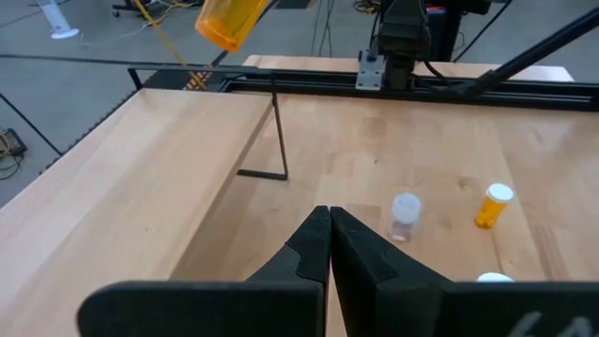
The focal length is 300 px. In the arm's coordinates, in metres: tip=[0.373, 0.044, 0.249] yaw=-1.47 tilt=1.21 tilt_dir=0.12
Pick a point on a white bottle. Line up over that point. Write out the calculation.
White bottle: pixel (406, 206)
Spot straight below the gripper: below the image
Error right in the image ≈ 0.101 m
Error up in the image ≈ 0.172 m
Image right, in the arm's axes = (cos(yaw), sin(yaw)) = (cos(-1.47), sin(-1.47)) = (0.101, -0.995)
Image up, in the arm's axes = (-sin(yaw), cos(yaw)) = (0.995, 0.101)
Move = error right × image right + error up × image up = 0.101 × (0.101, -0.995) + 0.172 × (0.995, 0.101) = (0.181, -0.083) m
Target = tip + move = (0.373, 0.044) + (0.181, -0.083) = (0.554, -0.039) m
Length of the move = √(0.181² + (-0.083)²) = 0.199 m
Already lined up (within 0.02 m)? 0.199 ≥ 0.02, so no
